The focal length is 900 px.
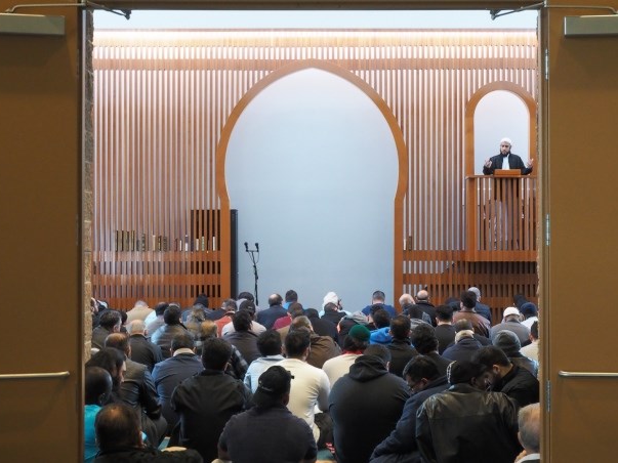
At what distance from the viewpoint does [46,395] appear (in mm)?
3514

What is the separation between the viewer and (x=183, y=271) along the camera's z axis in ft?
40.3

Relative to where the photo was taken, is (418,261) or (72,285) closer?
(72,285)

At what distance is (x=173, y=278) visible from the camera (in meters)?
12.2

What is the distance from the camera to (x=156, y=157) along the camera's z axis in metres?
12.6

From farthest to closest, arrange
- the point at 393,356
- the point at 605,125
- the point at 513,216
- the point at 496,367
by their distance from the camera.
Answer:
the point at 513,216
the point at 393,356
the point at 496,367
the point at 605,125

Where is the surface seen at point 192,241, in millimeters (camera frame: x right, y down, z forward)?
(-1604, 134, 12377)

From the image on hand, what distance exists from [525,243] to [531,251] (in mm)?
133

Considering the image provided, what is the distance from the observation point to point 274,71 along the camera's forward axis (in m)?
12.4

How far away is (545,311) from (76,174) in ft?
6.32

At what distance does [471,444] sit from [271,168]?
10689 mm

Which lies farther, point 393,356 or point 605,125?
point 393,356

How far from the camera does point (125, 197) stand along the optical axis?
12555 mm

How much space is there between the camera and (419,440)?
4130 millimetres

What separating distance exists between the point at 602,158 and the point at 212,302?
29.9 ft

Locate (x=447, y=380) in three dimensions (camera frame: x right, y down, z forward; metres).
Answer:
(0.72, 0.78, 4.71)

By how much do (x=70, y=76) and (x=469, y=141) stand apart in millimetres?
9376

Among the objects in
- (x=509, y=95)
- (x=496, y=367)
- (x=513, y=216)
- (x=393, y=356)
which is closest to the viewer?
(x=496, y=367)

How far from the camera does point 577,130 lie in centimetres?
353

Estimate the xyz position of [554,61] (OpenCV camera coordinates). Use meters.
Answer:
(0.97, -0.67, 3.55)

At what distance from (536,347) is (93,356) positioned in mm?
3053

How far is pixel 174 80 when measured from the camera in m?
12.5

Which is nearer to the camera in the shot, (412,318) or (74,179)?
(74,179)
